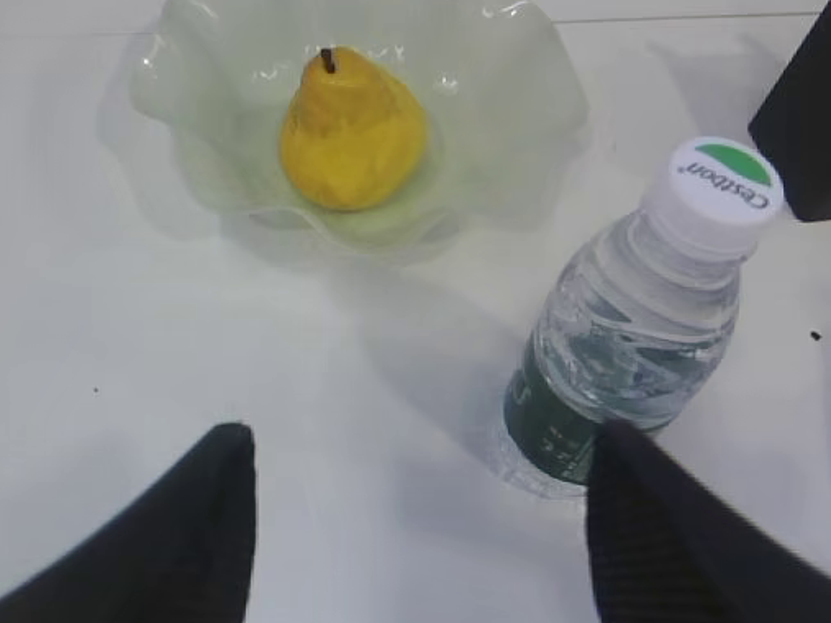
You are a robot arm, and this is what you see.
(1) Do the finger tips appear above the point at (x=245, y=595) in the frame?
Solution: Yes.
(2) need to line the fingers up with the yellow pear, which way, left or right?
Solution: left
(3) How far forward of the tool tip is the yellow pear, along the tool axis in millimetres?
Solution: That'd be 264 millimetres.
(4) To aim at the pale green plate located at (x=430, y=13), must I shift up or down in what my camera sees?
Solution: The gripper should go up.
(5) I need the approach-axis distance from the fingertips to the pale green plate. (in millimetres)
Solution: About 376 millimetres along the axis.
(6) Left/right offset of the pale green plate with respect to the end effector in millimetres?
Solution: That's 8 millimetres to the right.
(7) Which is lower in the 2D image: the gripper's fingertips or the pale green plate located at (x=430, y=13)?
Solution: The gripper's fingertips are lower in the 2D image.
